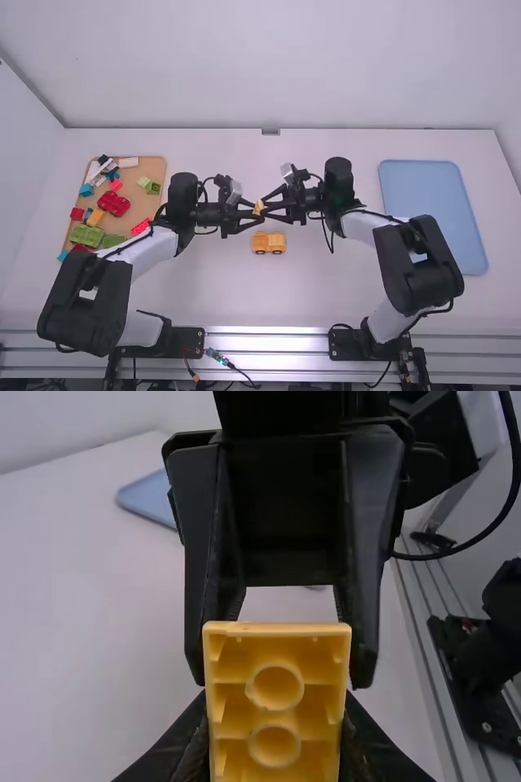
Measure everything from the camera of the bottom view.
### Check: the spot at pixel [406, 690] nearer than 30 in to camera? Yes or no?
Yes.

### The yellow LEGO block at [273, 716] is how far from the camera (inches)?
~2.9 in.

### Which is farther away in this picture, the spot at pixel [376, 500] or the spot at pixel [308, 525]?
The spot at pixel [308, 525].

### Work out how far the spot at pixel [374, 663] is from the camera's viewpoint. [inches]
~3.0 in.

### Depth estimate for the spot at pixel [367, 561], please. [inches]
~3.4 in.

### What distance separates the spot at pixel [376, 500] from the yellow LEGO block at [273, 716] (inches)?
~2.7 in.

### If I'm looking through this camera, how far away is the spot at pixel [143, 697] (inches)?
~11.3 in.

